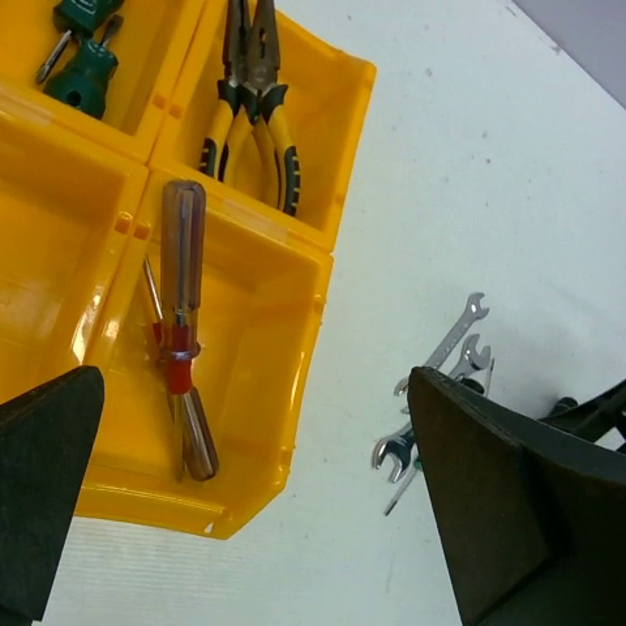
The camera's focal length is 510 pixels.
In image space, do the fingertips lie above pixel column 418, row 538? yes
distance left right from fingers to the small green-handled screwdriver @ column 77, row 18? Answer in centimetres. left by 10.9
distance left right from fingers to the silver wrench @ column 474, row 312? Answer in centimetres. right by 19.6
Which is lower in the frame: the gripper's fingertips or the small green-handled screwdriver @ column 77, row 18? the gripper's fingertips
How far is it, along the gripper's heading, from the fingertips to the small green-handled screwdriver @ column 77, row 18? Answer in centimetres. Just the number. 24.2
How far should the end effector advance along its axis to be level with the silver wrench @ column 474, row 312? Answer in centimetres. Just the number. 22.7
